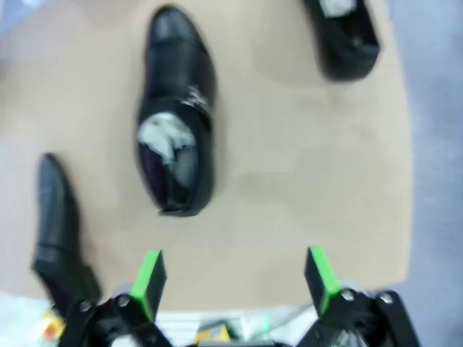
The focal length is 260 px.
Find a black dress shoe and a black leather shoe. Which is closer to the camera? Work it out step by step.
Black dress shoe: at (174, 135), depth ≈ 25.6 cm
Black leather shoe: at (69, 281), depth ≈ 32.6 cm
Depths: 25.6 < 32.6
Answer: black dress shoe
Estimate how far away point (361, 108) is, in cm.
31.3
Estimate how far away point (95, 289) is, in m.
0.378
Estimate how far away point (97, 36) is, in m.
0.327
